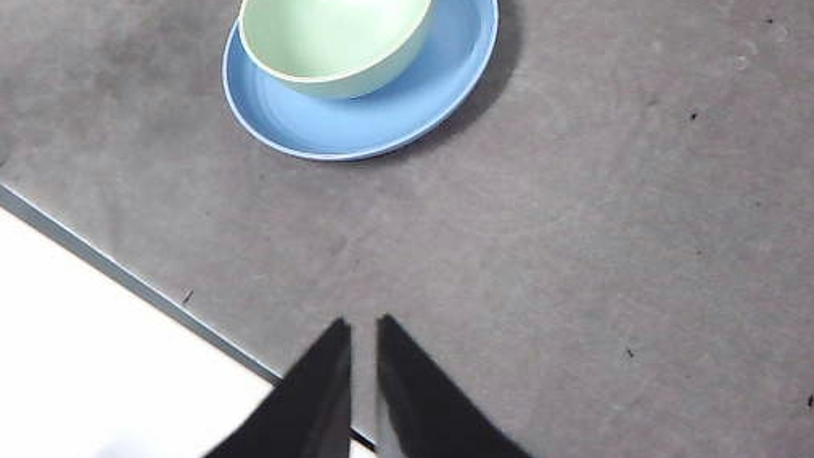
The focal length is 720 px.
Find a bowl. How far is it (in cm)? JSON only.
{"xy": [335, 13], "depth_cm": 53.3}
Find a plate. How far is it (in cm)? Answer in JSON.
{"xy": [295, 122], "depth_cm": 50.2}
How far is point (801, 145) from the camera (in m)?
0.402
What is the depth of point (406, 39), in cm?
44.7
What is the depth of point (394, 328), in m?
0.117
